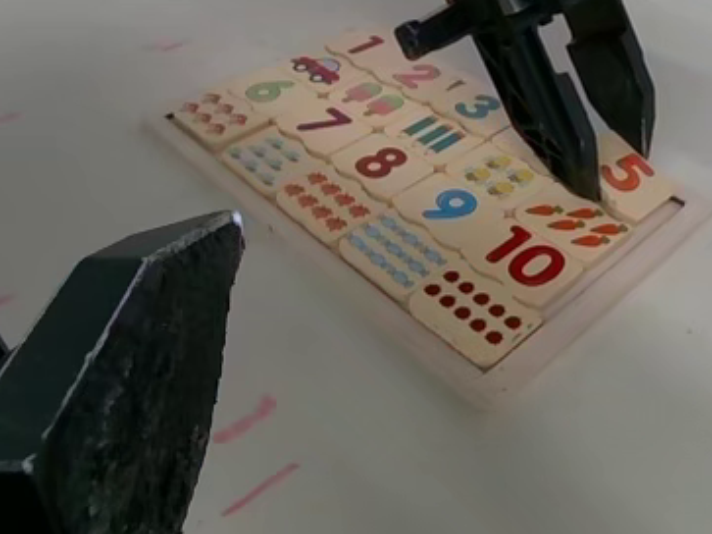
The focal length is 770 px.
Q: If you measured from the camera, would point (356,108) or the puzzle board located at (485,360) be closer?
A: The puzzle board located at (485,360).
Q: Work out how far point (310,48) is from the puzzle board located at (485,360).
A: 8.1 in.
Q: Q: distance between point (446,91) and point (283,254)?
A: 4.6 in.
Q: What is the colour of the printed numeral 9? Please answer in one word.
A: Blue
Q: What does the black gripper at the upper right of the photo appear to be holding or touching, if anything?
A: A wooden puzzle piece
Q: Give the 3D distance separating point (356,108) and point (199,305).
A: 9.9 in.
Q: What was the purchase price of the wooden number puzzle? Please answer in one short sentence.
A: The price of the puzzle cannot be determined from the photo.
